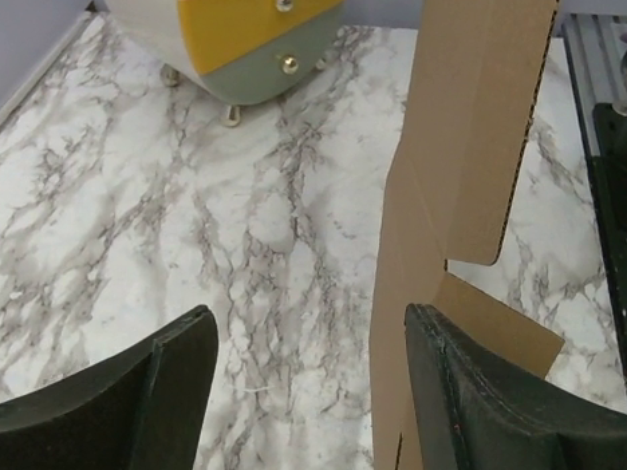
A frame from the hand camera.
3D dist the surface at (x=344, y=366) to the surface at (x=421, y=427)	328 mm
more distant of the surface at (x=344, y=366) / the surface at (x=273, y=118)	the surface at (x=273, y=118)
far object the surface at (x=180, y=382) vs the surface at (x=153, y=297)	the surface at (x=153, y=297)
